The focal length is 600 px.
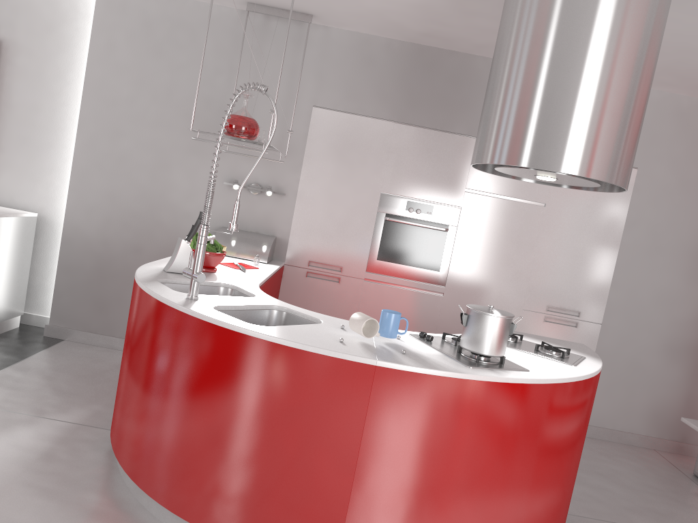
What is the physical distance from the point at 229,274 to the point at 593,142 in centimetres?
201

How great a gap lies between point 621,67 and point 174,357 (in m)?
2.02

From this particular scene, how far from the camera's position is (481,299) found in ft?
14.7

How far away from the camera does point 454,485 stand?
2.18 m

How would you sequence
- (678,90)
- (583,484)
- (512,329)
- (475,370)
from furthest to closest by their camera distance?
1. (678,90)
2. (583,484)
3. (512,329)
4. (475,370)

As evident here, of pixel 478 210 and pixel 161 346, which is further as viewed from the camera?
pixel 478 210

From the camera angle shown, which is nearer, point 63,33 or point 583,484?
point 583,484

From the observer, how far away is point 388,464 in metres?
2.12

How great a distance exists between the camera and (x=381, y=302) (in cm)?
449

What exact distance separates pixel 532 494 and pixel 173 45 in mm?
3704

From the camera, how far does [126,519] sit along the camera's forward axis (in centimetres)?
240

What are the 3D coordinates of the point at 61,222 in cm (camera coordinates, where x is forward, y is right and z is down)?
(465, -221, -30)

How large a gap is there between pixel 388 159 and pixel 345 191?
0.39m

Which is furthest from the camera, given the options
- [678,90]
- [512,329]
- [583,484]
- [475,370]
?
[678,90]

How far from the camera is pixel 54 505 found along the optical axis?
240 centimetres

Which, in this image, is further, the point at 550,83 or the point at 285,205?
the point at 285,205

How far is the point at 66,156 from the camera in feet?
15.1

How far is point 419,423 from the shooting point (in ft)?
6.94

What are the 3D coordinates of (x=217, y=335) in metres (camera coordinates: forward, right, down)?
(2.23, -0.48, 0.27)

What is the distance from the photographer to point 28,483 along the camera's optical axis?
8.26 feet

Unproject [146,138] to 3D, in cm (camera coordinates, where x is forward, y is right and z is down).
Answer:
(438, -147, -89)

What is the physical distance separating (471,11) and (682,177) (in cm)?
212

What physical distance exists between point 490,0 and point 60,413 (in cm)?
320
